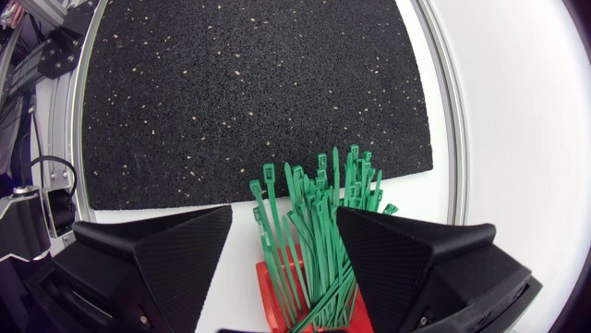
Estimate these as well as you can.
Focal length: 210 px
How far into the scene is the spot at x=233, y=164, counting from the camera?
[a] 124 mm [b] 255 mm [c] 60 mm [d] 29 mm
b
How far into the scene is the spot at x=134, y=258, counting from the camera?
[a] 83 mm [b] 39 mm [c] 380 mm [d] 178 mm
b
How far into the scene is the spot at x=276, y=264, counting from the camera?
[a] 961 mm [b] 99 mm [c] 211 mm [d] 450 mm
c
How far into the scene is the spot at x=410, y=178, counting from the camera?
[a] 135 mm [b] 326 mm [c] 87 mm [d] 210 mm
b
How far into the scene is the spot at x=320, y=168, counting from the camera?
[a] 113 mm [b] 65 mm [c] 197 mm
c
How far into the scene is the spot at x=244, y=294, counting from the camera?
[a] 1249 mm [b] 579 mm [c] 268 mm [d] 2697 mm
c
